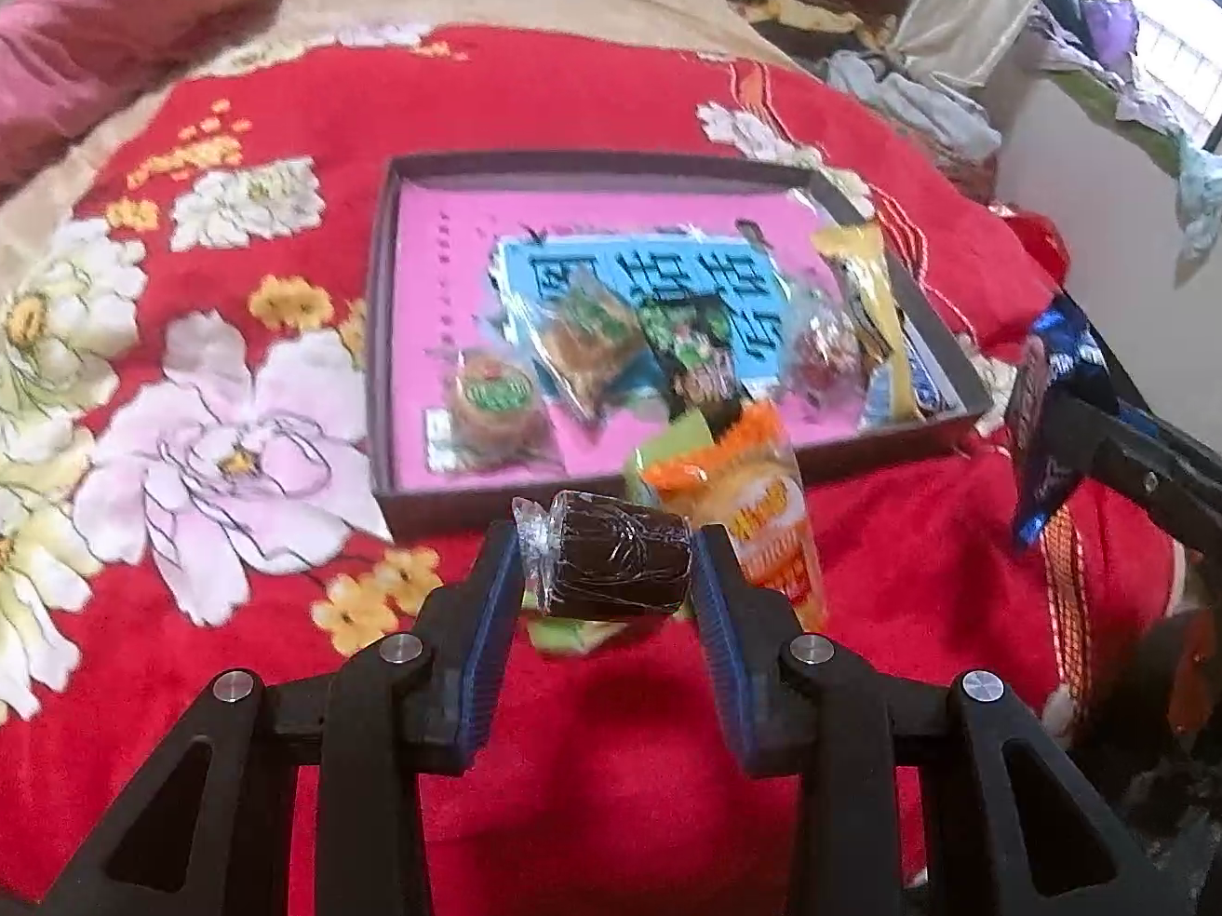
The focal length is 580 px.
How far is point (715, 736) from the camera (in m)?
0.17
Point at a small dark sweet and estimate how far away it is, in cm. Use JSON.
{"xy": [601, 558], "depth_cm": 10.8}
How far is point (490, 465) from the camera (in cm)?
21.8
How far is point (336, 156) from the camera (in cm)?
33.7
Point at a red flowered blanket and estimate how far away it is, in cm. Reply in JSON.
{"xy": [156, 511], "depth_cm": 16.6}
